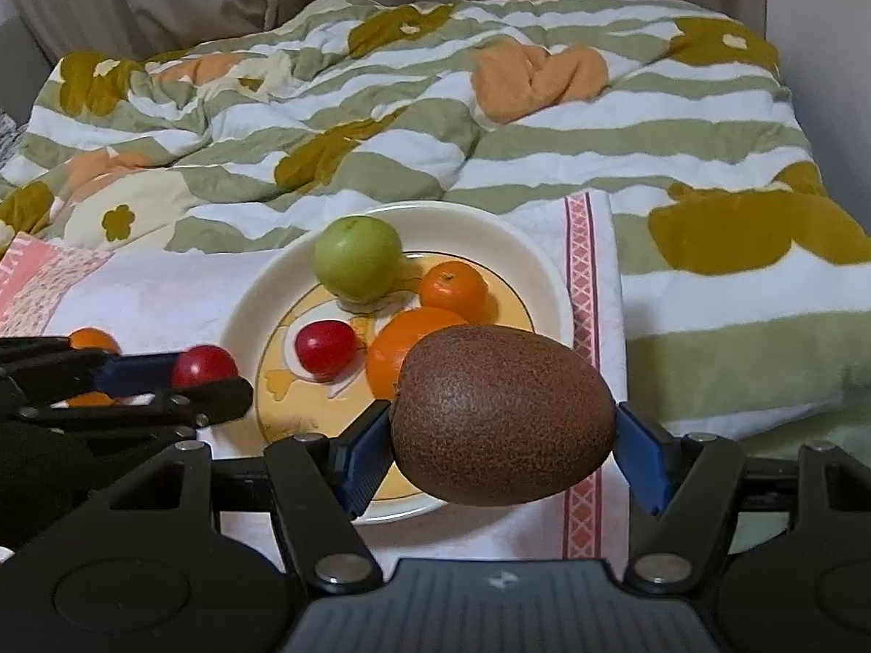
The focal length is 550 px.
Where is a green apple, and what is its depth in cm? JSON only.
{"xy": [357, 259], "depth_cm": 29.5}
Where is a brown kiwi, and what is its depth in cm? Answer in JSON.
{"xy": [499, 414], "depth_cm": 11.8}
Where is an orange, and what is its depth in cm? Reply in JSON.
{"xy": [382, 358], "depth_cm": 24.9}
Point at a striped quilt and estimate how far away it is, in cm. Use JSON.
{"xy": [767, 312], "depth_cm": 40.7}
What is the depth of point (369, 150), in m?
0.686
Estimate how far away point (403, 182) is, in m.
0.665
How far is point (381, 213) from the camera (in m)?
0.335
